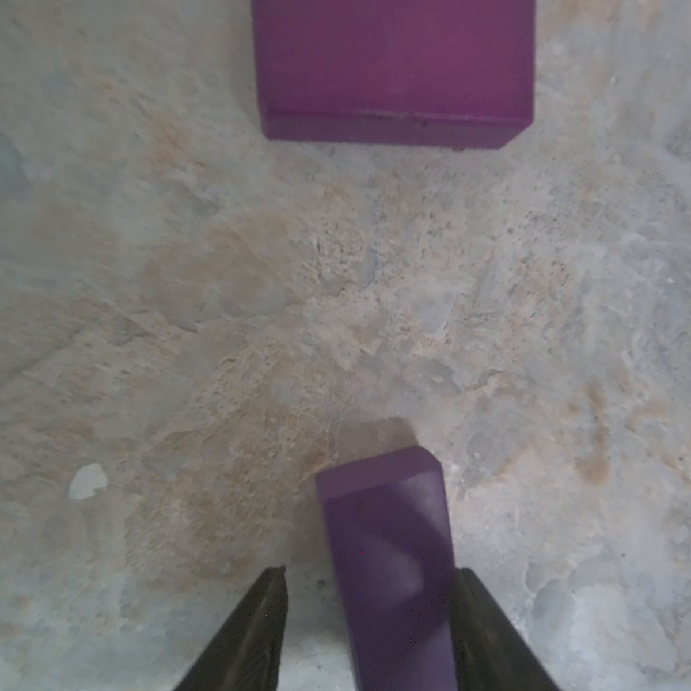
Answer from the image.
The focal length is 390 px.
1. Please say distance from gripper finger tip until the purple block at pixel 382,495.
The purple block at pixel 382,495 sits 1.0 inches from the gripper's fingertips.
